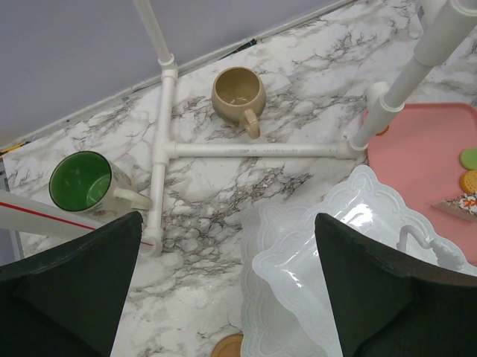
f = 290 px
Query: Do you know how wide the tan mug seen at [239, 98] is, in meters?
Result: 0.10 meters.
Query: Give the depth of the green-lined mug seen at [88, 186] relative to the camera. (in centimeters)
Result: 52 centimeters.
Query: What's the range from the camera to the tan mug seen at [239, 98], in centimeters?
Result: 57 centimeters.
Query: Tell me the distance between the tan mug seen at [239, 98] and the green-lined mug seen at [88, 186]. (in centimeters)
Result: 32 centimeters.
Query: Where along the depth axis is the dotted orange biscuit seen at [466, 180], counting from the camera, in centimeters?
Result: 52 centimeters.
